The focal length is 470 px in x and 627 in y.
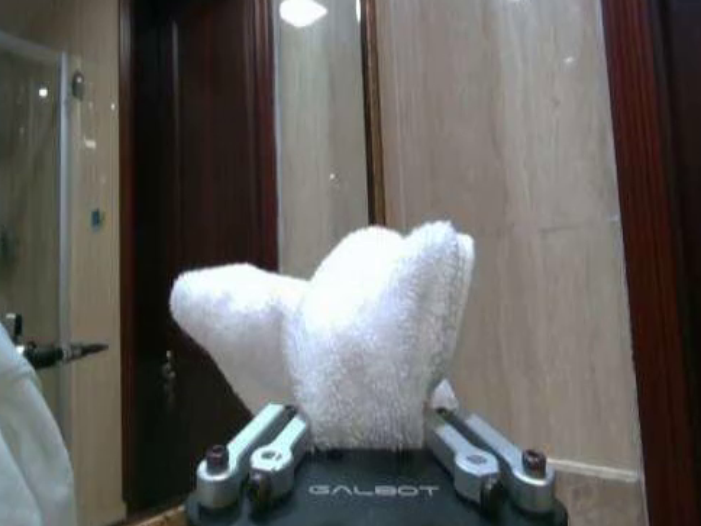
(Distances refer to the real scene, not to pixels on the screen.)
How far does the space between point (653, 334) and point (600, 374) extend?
91mm

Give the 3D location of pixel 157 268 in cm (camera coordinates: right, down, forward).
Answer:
(-63.8, 1.3, 152.3)

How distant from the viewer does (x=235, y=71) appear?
4.439ft

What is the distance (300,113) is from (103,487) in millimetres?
1189

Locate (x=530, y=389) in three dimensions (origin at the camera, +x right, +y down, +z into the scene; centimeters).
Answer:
(29.9, 15.6, 79.9)

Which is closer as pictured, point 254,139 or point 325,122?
point 325,122

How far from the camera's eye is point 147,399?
1.462m

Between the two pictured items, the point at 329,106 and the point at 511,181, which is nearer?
the point at 511,181

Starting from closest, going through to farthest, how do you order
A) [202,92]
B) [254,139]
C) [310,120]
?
[310,120], [254,139], [202,92]

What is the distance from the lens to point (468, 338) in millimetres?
859

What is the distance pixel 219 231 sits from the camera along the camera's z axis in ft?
4.478

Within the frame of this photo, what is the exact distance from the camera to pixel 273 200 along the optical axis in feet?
3.696

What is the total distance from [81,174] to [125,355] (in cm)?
60.1

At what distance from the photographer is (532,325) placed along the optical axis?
0.802m

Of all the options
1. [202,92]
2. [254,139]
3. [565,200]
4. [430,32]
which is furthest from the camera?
[202,92]

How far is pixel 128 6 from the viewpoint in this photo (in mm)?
1633

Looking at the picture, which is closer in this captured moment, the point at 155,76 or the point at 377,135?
the point at 377,135

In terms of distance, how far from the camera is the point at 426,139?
929 millimetres

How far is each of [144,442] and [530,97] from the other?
131.0 centimetres

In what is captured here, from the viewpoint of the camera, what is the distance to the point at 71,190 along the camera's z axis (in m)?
1.766

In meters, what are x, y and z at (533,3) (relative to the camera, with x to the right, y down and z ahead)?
(0.321, -0.342, 0.822)

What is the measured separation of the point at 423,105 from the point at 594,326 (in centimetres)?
43.4

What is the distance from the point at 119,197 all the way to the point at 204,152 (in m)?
0.390
